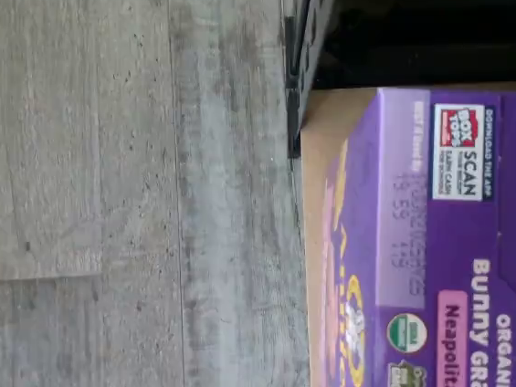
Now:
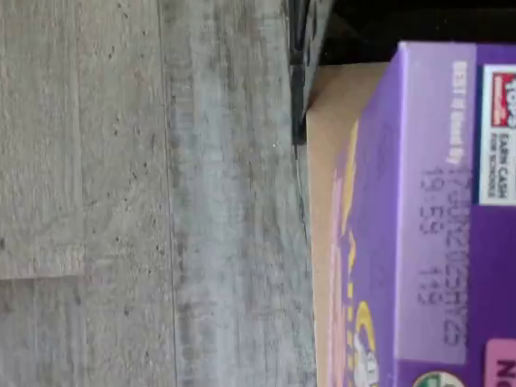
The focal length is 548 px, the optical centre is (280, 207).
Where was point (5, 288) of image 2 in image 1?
[29, 287]
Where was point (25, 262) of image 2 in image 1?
[48, 263]
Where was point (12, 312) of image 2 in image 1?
[36, 308]
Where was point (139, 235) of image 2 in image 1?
[151, 239]
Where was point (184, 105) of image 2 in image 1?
[192, 123]
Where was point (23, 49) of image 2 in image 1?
[48, 73]
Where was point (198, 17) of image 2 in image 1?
[205, 46]
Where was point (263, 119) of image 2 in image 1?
[262, 135]
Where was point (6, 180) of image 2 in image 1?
[32, 189]
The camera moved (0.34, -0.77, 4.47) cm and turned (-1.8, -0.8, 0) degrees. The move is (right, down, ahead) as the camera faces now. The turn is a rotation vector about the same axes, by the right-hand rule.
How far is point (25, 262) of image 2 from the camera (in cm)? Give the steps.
Match in image 1: (48, 263)
Lens distortion: small
Corrected for the turn = (48, 263) rotated by (1.8, 0.8, 0) degrees = (58, 245)
Shift in x = 58 - 25 = 33 px
Pixels from centre = 58 - 280 = -222 px
Depth = (focal length · move right - pixels from centre · move ahead) / shift = (548 · 0.34 - (-222) · 4.47) / 33 = (186.32 - (-992.34)) / 33 = 1178.66 / 33 = 35.7 cm
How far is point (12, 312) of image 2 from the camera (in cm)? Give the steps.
Match in image 1: (36, 308)
Lens distortion: small
Corrected for the turn = (36, 308) rotated by (1.8, 0.8, 0) degrees = (46, 290)
Shift in x = 46 - 12 = 34 px
Pixels from centre = 46 - 280 = -234 px
Depth = (focal length · move right - pixels from centre · move ahead) / shift = (548 · 0.34 - (-234) · 4.47) / 34 = (186.32 - (-1045.98)) / 34 = 1232.3 / 34 = 36.2 cm
